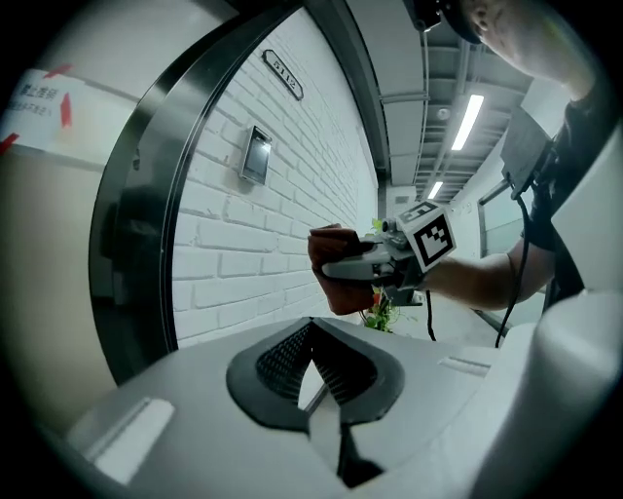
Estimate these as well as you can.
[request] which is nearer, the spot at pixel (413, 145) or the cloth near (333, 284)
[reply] cloth near (333, 284)
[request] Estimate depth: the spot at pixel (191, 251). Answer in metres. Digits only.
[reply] 0.245
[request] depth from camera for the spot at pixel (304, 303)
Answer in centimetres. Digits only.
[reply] 63.5
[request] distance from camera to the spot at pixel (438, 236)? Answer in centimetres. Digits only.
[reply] 15.3
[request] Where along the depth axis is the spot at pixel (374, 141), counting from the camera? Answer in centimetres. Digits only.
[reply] 248.2
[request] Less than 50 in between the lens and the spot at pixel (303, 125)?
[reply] yep
